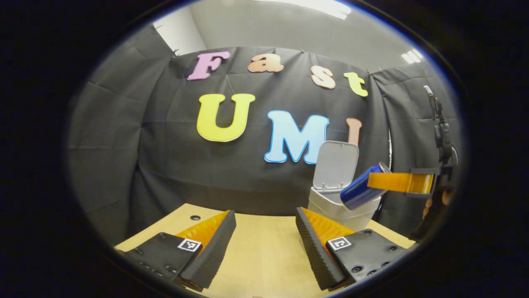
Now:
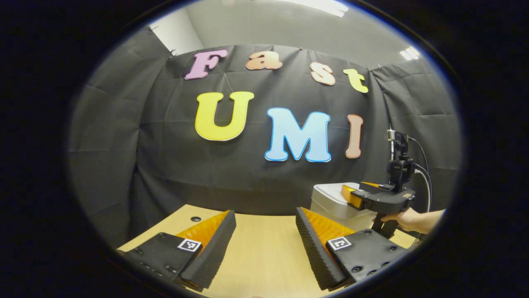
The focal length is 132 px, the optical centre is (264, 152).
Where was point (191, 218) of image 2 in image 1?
[191, 217]
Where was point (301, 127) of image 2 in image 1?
[300, 130]
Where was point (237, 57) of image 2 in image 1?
[239, 59]
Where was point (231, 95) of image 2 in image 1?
[233, 97]
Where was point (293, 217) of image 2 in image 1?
[293, 218]
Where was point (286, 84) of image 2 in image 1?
[286, 87]
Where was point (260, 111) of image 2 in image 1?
[260, 113]
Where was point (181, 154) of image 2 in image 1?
[182, 154]
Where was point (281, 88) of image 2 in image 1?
[282, 91]
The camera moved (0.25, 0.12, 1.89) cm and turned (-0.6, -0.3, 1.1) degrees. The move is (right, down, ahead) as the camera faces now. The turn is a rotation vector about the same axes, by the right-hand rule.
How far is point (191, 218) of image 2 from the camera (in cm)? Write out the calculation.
In image 1: (191, 217)
Lens distortion: too large to triangulate
Depth ≈ 55.1 cm
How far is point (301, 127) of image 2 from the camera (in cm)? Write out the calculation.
In image 1: (300, 130)
Lens distortion: small
With the camera's turn undone = (300, 130) rotated by (0.6, 0.3, -1.1) degrees = (300, 128)
Disparity in x = 300 − 301 = -1 px, too small to triangulate
Depth ≈ 75.0 cm
